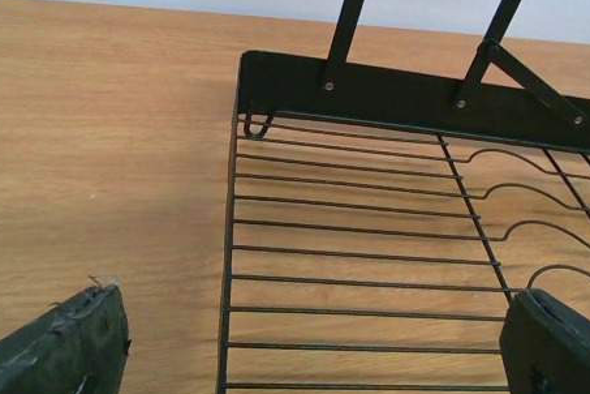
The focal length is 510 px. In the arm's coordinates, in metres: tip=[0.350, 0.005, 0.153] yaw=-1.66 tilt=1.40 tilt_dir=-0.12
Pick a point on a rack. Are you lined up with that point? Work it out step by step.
Rack: pixel (403, 200)
Where the gripper would land if lowered vertically: below the picture
Offset right in the picture: about 0.089 m
Offset up in the picture: about 0.200 m
Picture right, in the arm's axes = (cos(yaw), sin(yaw)) = (cos(-1.66), sin(-1.66)) = (-0.089, -0.996)
Picture up, in the arm's axes = (-sin(yaw), cos(yaw)) = (0.996, -0.089)
Move = offset right * picture right + offset up * picture up = 0.089 * (-0.089, -0.996) + 0.200 * (0.996, -0.089) = (0.191, -0.106) m
New position = tip + move = (0.350, 0.005) + (0.191, -0.106) = (0.541, -0.101) m
Distance to move = sqrt(0.191^2 + (-0.106)^2) = 0.218 m
Lined up (within 0.02 m)? 0.218 >= 0.02, so no
